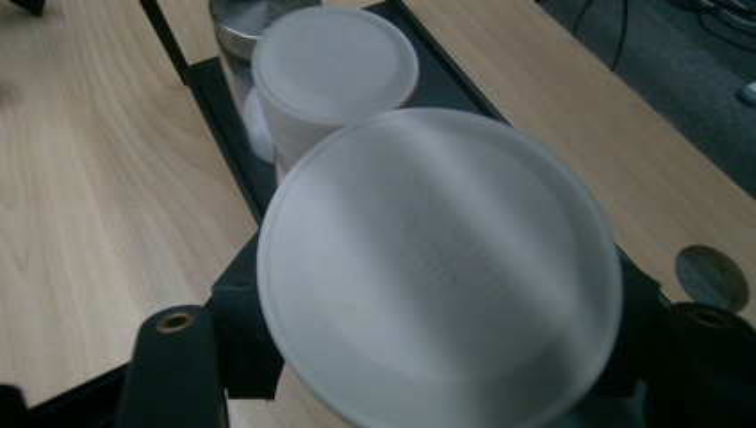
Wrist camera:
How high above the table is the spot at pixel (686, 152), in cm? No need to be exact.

0

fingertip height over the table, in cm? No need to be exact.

13

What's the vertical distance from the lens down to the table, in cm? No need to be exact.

24

